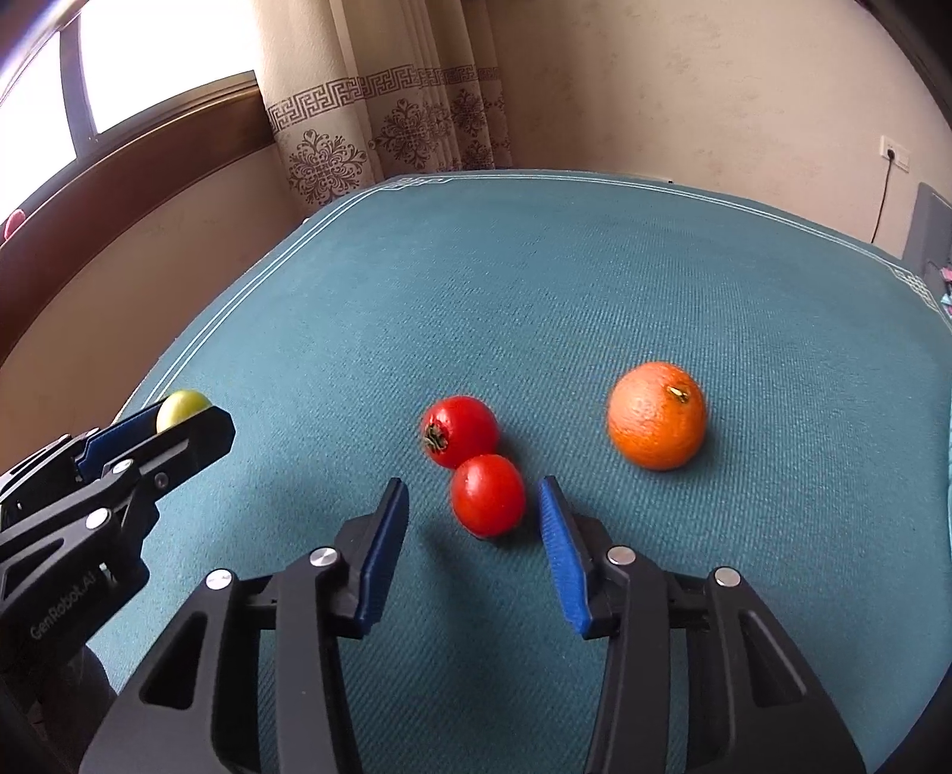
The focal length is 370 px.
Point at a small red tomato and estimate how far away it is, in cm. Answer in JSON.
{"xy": [457, 428], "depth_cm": 12.8}
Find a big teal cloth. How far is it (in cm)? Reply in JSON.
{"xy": [520, 291], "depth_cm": 20.7}
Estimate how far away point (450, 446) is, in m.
0.127
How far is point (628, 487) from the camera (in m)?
0.125
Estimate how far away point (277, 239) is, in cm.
52.8
